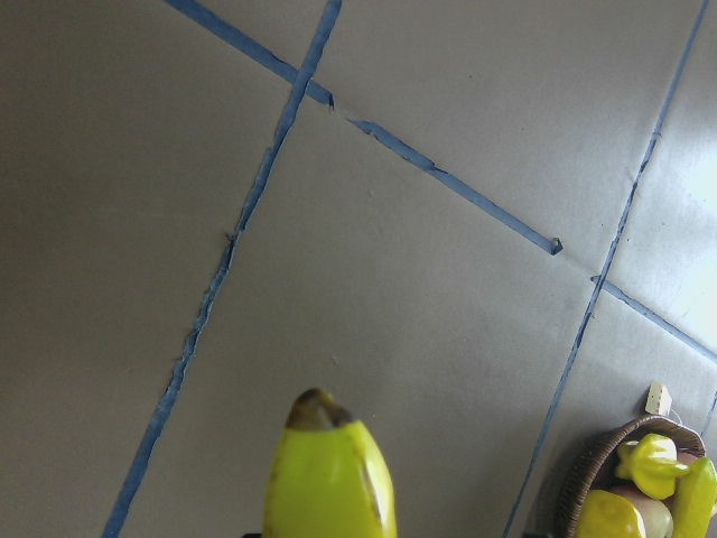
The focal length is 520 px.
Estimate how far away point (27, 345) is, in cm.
27.3
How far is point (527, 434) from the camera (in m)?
0.53
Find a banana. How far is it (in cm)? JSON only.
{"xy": [329, 490], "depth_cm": 15.5}
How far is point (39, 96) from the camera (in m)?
0.26
